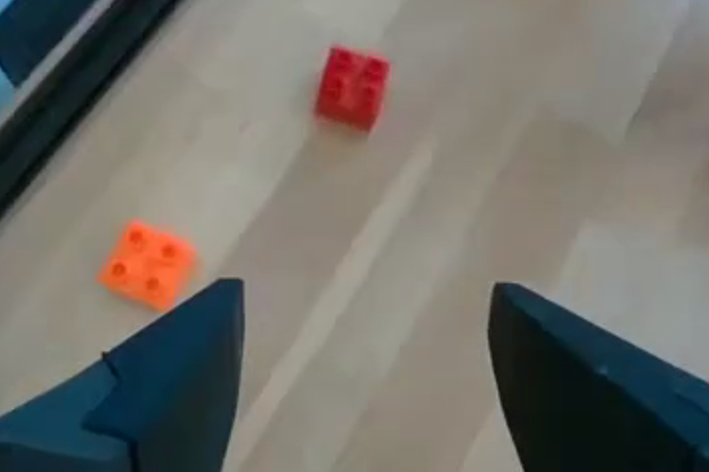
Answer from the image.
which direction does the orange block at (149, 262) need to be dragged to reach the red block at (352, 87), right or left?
right
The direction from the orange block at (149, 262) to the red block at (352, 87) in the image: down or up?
up
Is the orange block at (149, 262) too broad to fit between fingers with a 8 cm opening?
no
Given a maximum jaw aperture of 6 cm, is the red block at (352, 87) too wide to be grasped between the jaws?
no
